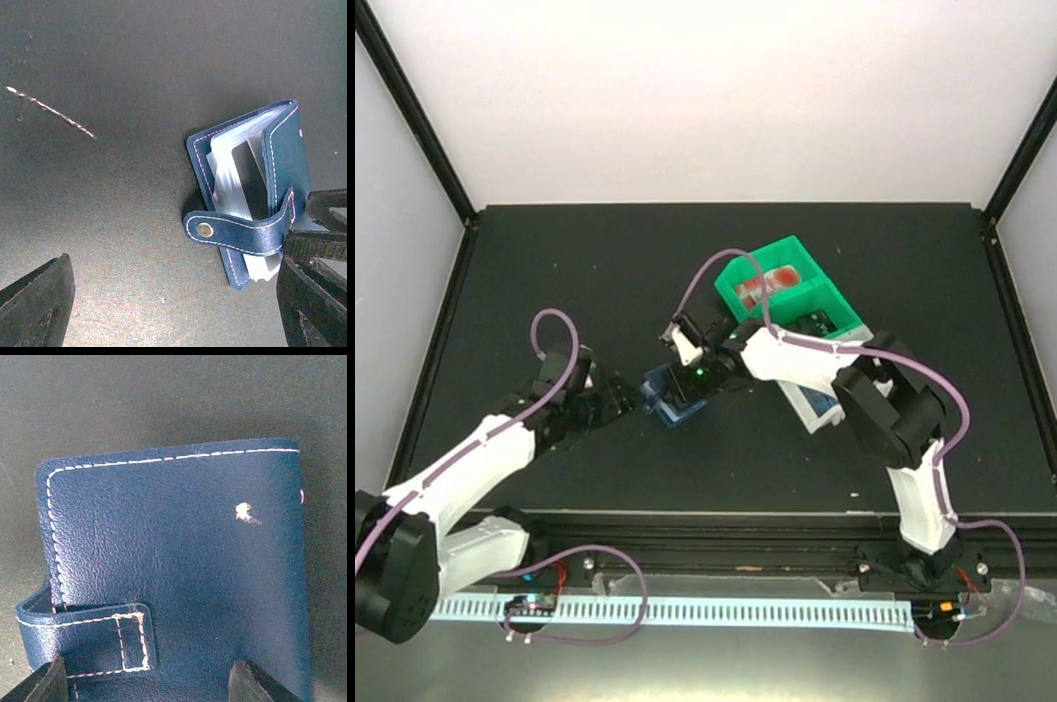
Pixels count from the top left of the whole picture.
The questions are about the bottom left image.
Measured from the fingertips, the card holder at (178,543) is 3.9 centimetres away.
